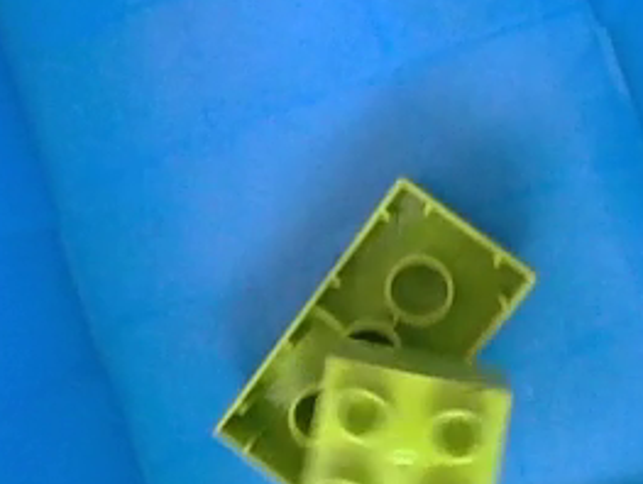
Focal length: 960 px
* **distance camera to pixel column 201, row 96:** 21 cm
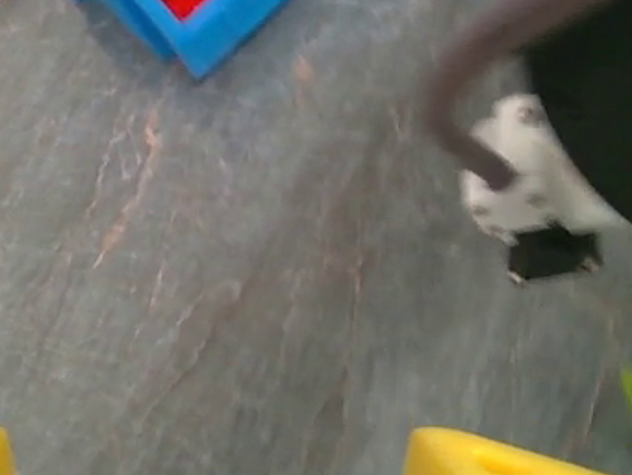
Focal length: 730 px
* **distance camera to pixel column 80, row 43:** 57 cm
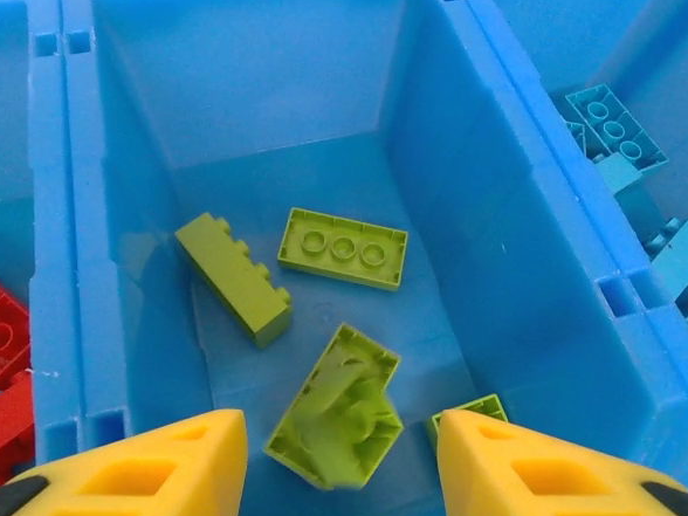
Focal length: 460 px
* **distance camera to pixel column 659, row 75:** 27 cm
